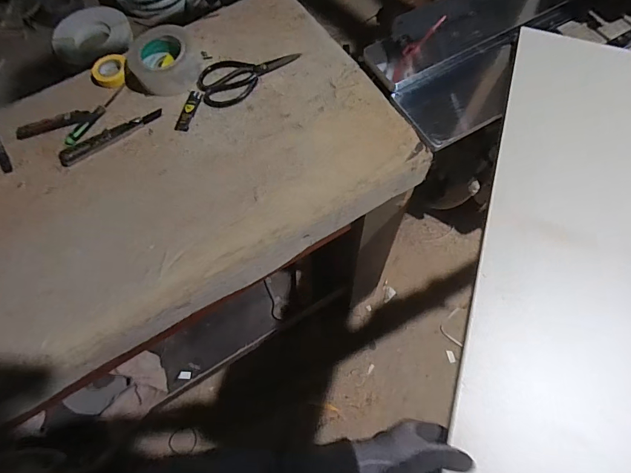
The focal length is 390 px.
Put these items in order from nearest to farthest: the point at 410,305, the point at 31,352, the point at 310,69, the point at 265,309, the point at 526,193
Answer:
the point at 31,352 → the point at 526,193 → the point at 310,69 → the point at 265,309 → the point at 410,305

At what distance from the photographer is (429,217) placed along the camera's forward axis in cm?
158.5

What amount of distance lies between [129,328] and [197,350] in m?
0.609

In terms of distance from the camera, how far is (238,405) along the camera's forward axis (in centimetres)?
140.8

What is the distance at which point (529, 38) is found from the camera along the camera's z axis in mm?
686

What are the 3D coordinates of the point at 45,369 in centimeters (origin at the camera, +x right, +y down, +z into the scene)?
(-36.9, 18.2, 52.8)

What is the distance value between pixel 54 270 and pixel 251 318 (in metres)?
0.654

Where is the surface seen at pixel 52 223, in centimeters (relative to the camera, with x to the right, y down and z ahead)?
(-40.8, -2.0, 59.8)

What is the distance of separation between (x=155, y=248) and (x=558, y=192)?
622 millimetres

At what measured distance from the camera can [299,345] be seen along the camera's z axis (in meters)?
1.511

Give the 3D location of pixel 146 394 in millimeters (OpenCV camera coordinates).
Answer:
(-445, 415, 1017)

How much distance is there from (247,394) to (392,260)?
739 millimetres

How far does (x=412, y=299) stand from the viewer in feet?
4.953

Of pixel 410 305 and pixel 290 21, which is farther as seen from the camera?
pixel 410 305

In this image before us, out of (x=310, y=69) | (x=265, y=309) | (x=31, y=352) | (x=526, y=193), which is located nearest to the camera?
(x=31, y=352)

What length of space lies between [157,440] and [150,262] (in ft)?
3.126

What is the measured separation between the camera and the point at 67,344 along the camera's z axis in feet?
1.741

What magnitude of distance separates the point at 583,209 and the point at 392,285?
94.9 cm

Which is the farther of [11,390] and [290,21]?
[290,21]

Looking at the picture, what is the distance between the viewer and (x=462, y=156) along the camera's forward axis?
1451 millimetres

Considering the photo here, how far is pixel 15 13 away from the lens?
190.3 cm

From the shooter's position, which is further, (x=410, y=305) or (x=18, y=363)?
(x=410, y=305)

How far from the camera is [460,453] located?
45.1 cm
